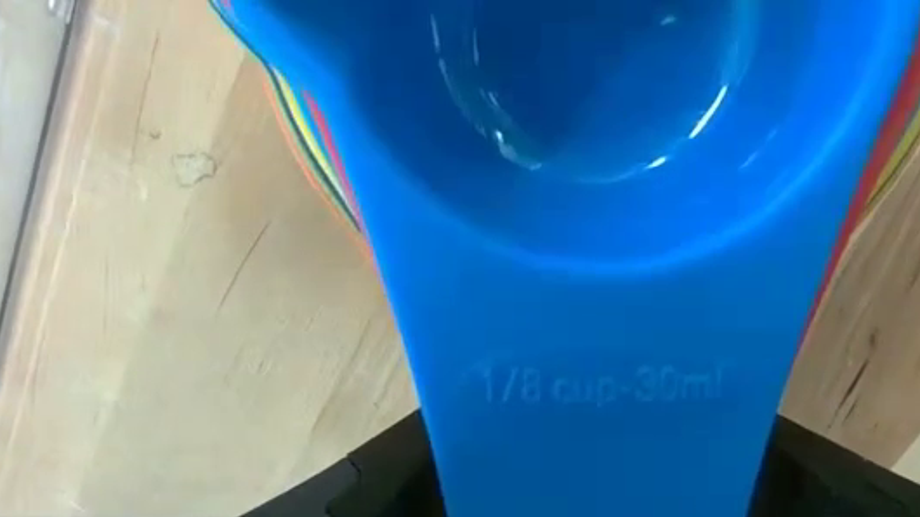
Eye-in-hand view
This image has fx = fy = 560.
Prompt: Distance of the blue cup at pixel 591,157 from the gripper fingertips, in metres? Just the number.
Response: 0.059

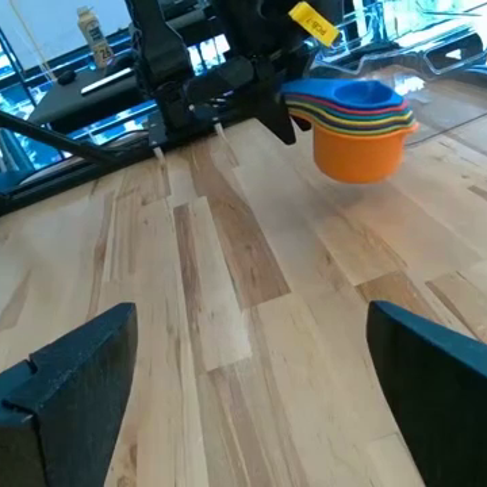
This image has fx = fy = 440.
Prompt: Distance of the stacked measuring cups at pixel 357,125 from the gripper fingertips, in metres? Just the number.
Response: 0.298

